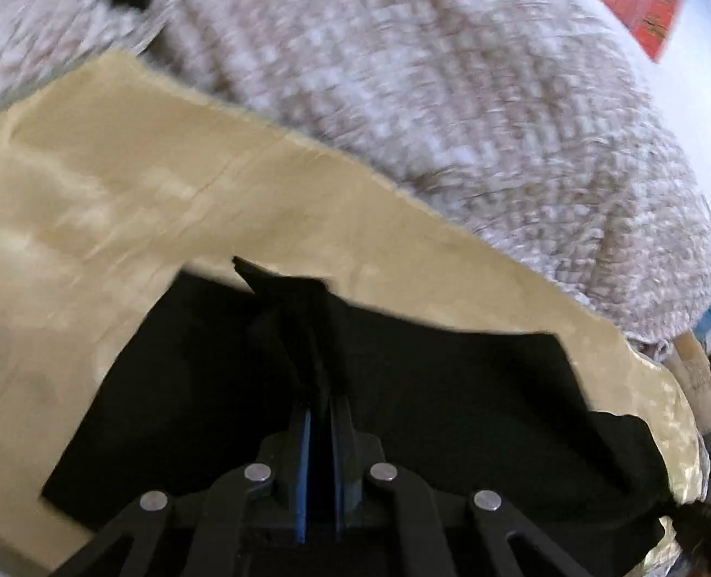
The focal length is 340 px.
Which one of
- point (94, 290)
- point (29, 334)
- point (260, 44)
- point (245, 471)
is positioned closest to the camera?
point (245, 471)

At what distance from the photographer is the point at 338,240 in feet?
0.938

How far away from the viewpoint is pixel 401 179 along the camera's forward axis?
0.469m

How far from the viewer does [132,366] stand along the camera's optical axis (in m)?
0.132

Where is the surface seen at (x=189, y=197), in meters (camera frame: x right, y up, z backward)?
(-0.133, 0.077, -0.245)

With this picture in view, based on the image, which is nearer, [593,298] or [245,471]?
[245,471]

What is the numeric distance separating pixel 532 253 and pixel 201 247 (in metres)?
0.553

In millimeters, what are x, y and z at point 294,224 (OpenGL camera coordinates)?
(-51, 55, -277)

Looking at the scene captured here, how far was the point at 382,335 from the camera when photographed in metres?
0.222

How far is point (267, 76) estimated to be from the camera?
0.386 m

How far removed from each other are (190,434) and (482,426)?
182 mm

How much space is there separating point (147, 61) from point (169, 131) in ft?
0.641

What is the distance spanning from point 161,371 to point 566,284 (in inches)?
27.21

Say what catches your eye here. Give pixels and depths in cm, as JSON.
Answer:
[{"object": "shiny cream cloth", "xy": [48, 245], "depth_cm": 14.2}, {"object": "ribbed grey-beige blanket", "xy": [406, 61], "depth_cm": 39.7}, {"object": "black pants", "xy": [433, 394], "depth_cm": 20.5}]

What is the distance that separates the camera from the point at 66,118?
206mm

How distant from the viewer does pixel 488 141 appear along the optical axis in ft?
1.411

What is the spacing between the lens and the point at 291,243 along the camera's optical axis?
254 millimetres

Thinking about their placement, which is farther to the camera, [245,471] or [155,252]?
[155,252]
